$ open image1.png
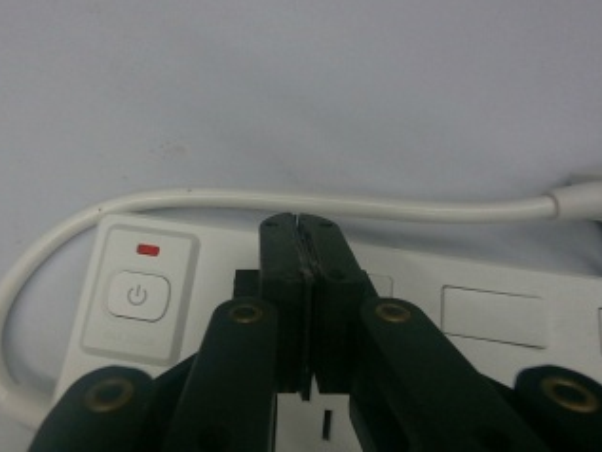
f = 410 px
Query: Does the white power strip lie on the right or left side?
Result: right
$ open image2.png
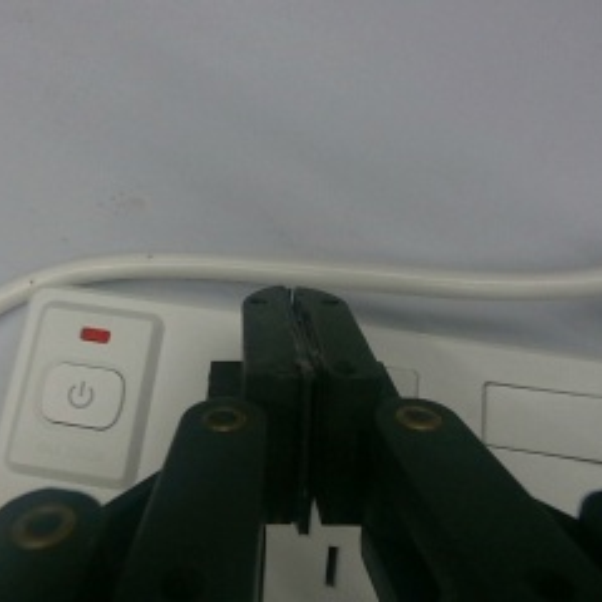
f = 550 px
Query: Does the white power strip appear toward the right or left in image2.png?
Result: right
